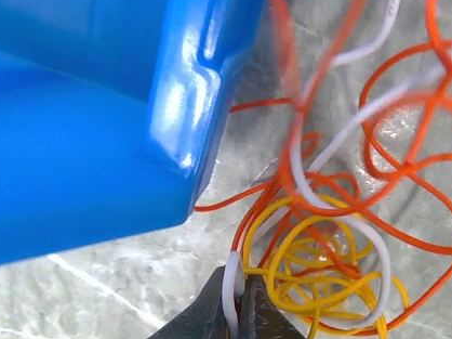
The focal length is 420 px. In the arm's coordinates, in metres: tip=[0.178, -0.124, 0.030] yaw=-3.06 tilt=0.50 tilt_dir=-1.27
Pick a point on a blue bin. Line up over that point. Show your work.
Blue bin: pixel (74, 87)
Where the gripper would land: (250, 257)
Gap right in the image ≈ -0.058 m
Gap up in the image ≈ 0.064 m
Image right, in the arm's axes = (cos(yaw), sin(yaw)) = (cos(-3.06), sin(-3.06)) = (-0.997, -0.082)
Image up, in the arm's axes = (-sin(yaw), cos(yaw)) = (0.082, -0.997)
Move = gap right × image right + gap up × image up = -0.058 × (-0.997, -0.082) + 0.064 × (0.082, -0.997) = (0.063, -0.059) m
Goal = tip + move = (0.178, -0.124) + (0.063, -0.059) = (0.241, -0.183) m
Length of the move = √(0.063² + (-0.059)²) = 0.086 m
Already lined up (within 0.02 m)? 0.086 ≥ 0.02, so no
